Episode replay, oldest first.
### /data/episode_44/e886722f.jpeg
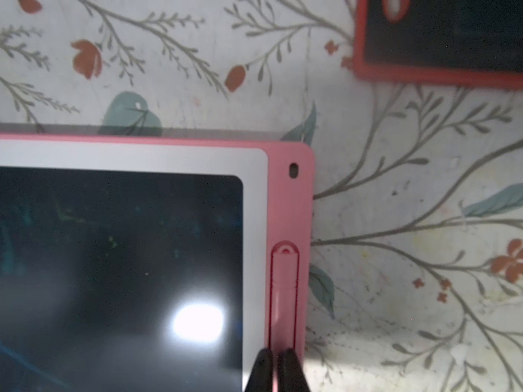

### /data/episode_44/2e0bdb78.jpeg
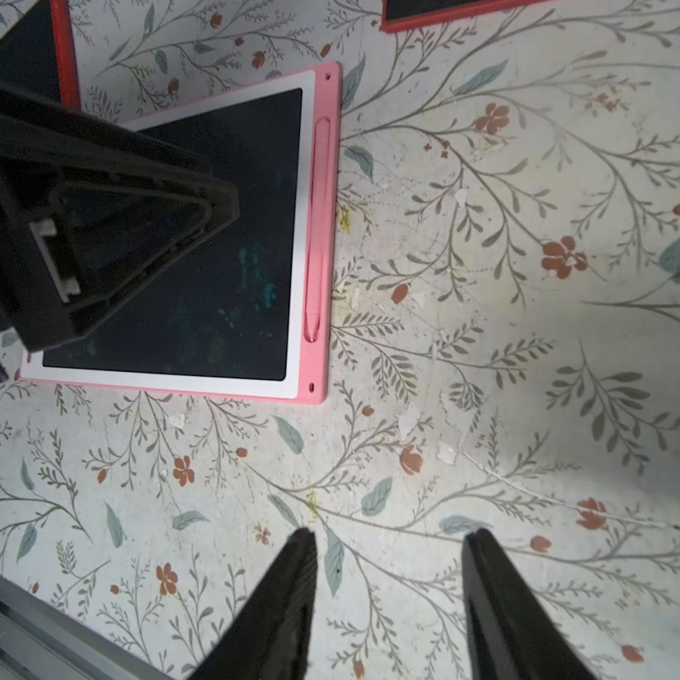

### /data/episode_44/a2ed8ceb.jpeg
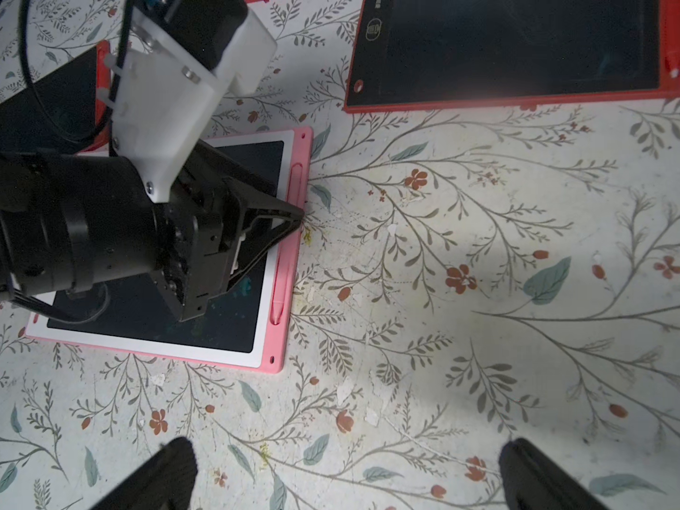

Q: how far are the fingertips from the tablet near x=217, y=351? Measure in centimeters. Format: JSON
{"value_cm": 17.9}

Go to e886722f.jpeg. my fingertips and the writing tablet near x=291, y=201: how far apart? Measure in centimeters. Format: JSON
{"value_cm": 5.8}

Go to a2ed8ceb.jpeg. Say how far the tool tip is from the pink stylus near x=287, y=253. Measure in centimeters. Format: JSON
{"value_cm": 17.1}

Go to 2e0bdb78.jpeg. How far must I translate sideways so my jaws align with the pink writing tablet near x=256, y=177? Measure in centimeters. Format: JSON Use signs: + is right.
{"right_cm": -8.9}

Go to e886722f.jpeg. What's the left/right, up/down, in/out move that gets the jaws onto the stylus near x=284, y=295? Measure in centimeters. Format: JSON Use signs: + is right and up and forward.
{"right_cm": 0.1, "up_cm": 2.5, "forward_cm": 0.7}

